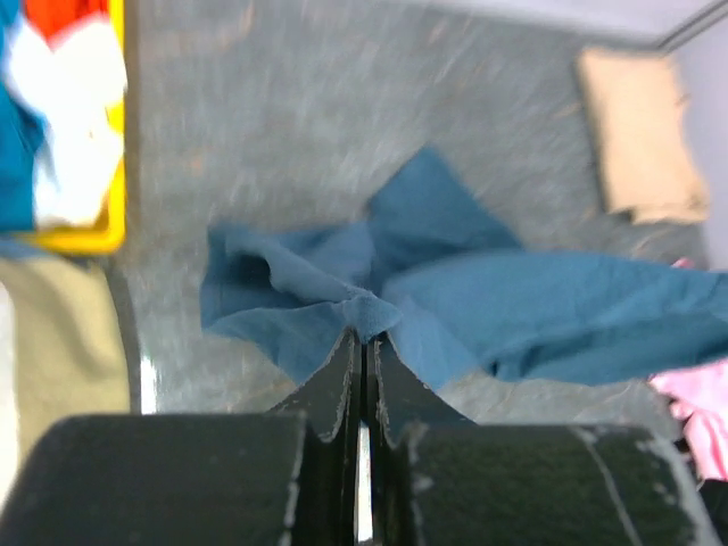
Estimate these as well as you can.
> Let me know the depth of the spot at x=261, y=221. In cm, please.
51.5
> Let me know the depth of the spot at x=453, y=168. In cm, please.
62.3
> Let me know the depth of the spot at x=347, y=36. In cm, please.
59.7
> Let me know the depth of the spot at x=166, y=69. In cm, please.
50.4
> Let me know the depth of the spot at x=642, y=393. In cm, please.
68.0
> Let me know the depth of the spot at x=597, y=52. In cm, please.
75.4
